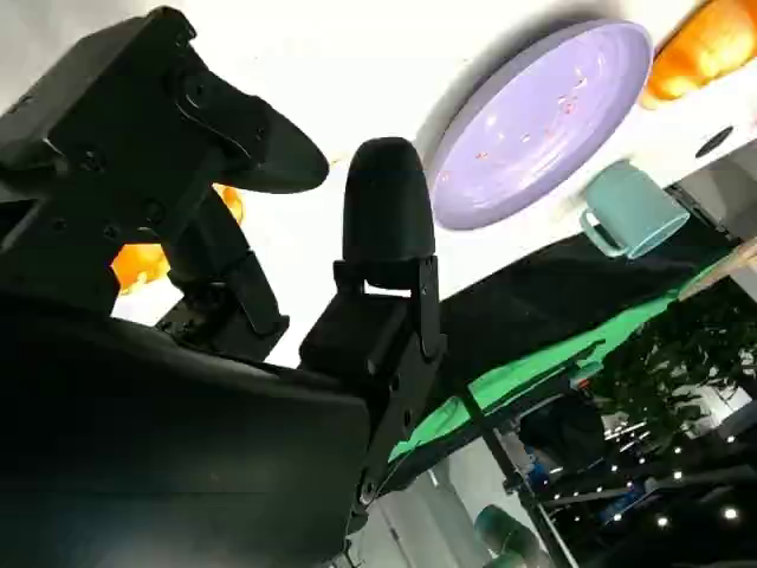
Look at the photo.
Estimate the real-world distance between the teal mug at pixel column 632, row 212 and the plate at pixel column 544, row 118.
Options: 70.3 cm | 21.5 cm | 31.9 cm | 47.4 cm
21.5 cm
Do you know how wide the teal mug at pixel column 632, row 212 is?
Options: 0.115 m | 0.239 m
0.115 m
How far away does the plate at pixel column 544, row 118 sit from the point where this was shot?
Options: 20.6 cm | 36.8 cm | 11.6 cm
36.8 cm
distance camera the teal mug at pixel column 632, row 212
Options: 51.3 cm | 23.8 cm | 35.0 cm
51.3 cm
